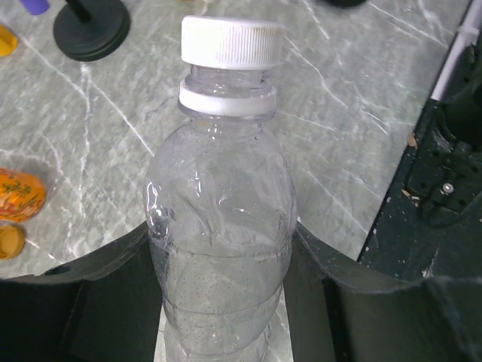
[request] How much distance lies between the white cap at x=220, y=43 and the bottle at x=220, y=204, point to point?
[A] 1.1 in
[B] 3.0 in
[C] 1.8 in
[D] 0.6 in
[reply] [C]
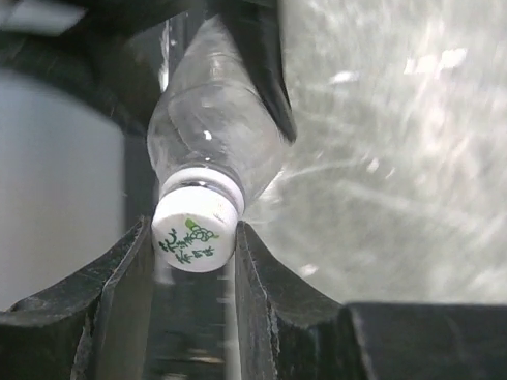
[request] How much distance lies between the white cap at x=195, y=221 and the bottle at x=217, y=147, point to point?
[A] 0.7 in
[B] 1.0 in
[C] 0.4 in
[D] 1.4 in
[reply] [D]
